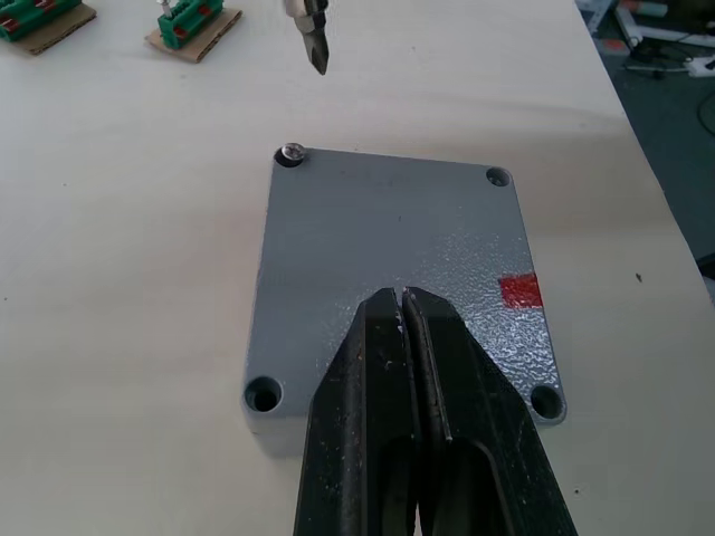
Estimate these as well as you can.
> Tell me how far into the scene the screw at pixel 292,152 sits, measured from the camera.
12 cm
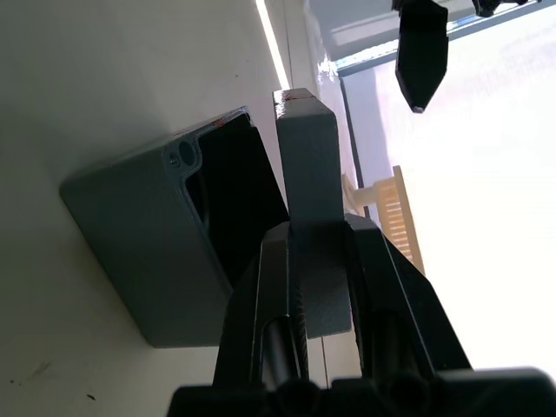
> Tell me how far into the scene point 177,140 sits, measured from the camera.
10 cm
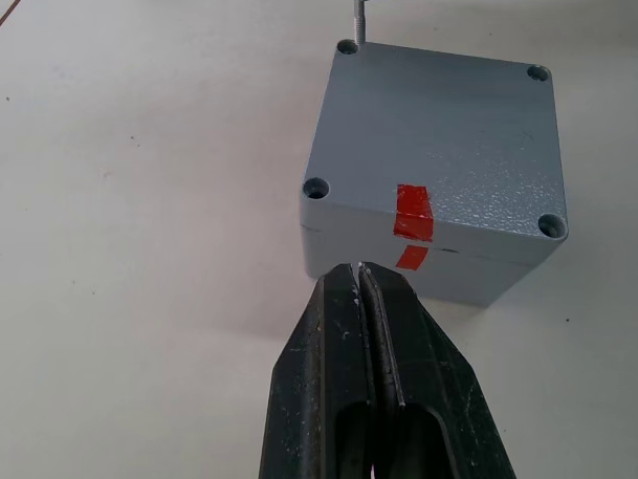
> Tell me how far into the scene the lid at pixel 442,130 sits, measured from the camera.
13 cm
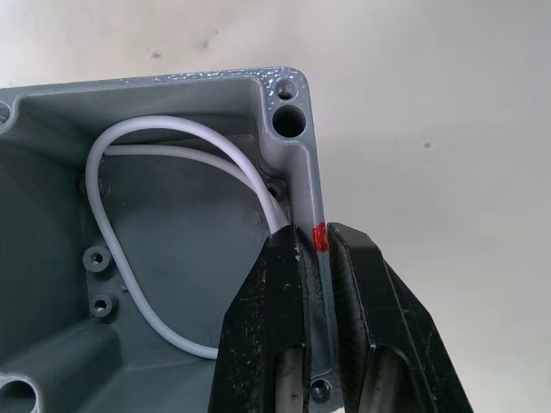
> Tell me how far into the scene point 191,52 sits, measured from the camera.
14 cm
